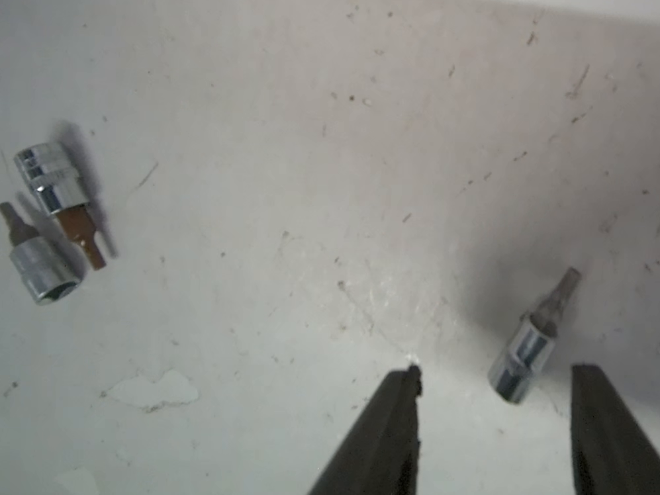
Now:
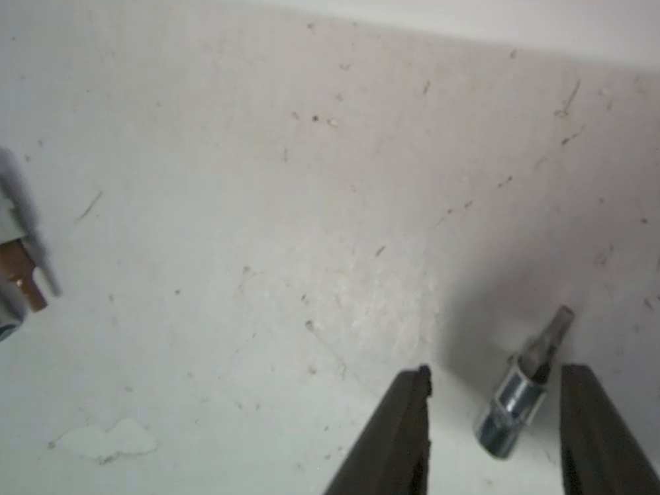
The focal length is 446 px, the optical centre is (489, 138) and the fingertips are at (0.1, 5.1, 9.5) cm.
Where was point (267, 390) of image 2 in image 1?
[301, 344]
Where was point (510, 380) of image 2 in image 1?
[523, 335]
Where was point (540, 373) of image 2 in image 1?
[550, 327]
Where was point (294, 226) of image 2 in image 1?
[329, 195]
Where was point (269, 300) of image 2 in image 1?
[305, 262]
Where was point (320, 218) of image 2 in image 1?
[354, 188]
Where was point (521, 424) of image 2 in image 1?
[531, 374]
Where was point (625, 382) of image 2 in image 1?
[627, 340]
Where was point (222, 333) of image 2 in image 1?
[262, 292]
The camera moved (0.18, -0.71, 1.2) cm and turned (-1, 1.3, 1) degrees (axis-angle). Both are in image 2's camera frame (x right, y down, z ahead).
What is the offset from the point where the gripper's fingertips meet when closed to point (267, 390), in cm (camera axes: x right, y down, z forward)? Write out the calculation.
Same point in image 1: (301, 344)
Lens distortion: small
With the camera's turn undone = (301, 344) rotated by (1, -1.3, -1) degrees = (294, 340)
Disparity in y = 340 − 390 = -50 px
Pixels from centre = 340 − 138 = 202 px
Depth = (focal length × move down − pixels from centre × move ahead) / disparity = (446 × (-0.71) − 202 × 1.2) / (-50) = (-316.66 − 242.4) / (-50) = -559.06 / (-50) = 11.2 cm
Right of the camera ≈ -5.6 cm
Down from the camera ≈ 5.9 cm
Offset = (right, down, depth) − fingertips = (-5.6, 5.9, 11.2) − (0.1, 5.1, 9.5) = (-5.7, 0.8, 1.7) cm
Would the fingertips close on that exact spot? no
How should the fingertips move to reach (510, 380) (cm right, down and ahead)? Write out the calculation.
Same point in image 1: (523, 335)
Lens distortion: small
With the camera's turn undone = (523, 335) rotated by (1, -1.3, -1) degrees = (516, 325)
Disparity in y = 325 − 380 = -55 px
Pixels from centre = 325 − 138 = 187 px
Depth = (focal length × move down − pixels from centre × move ahead) / disparity = (446 × (-0.71) − 187 × 1.2) / (-55) = (-316.66 − 224.4) / (-55) = -541.06 / (-55) = 9.8 cm
Right of the camera ≈ 0.5 cm
Down from the camera ≈ 5.0 cm
Offset = (right, down, depth) − fingertips = (0.5, 5.0, 9.8) − (0.1, 5.1, 9.5) = (0.4, -0.1, 0.3) cm
Would the fingertips close on that exact spot? yes
